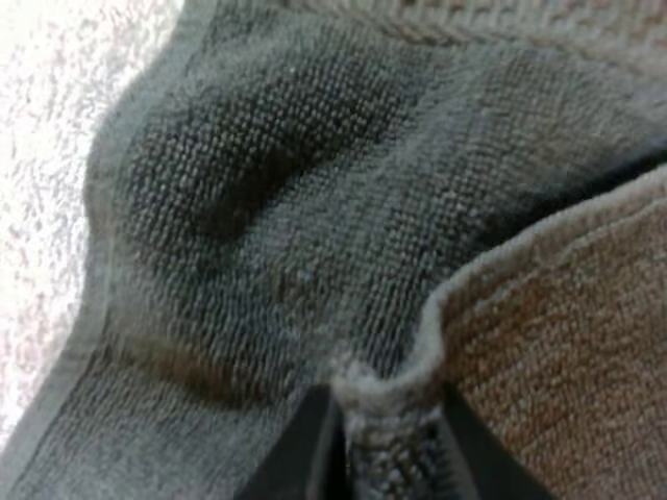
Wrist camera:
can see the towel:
yes
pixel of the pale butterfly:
not in this picture
